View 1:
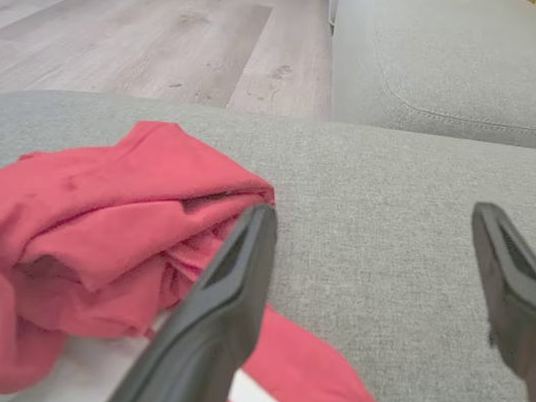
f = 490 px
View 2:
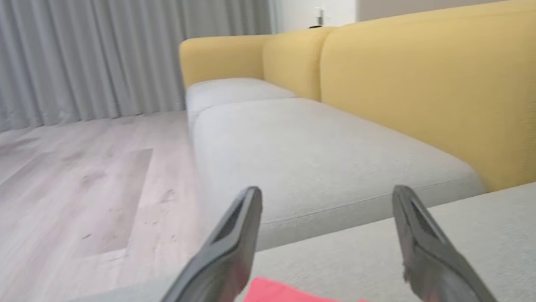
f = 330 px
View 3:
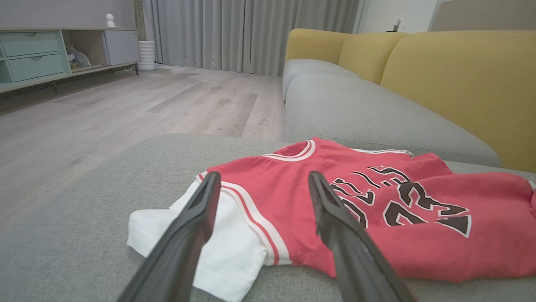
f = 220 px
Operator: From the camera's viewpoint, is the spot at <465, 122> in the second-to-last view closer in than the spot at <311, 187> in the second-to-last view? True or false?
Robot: false
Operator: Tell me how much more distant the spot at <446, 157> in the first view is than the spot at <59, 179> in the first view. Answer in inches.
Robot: 6.4in
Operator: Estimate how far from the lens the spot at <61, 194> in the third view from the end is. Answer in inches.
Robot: 6.9in
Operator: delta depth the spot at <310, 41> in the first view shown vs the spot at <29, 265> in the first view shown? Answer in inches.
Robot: 66.9in
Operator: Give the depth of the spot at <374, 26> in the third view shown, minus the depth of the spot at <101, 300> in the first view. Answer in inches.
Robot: 92.1in
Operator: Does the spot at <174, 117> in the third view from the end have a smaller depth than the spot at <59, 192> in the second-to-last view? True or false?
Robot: true
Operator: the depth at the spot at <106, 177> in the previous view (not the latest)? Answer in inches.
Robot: 71.1in
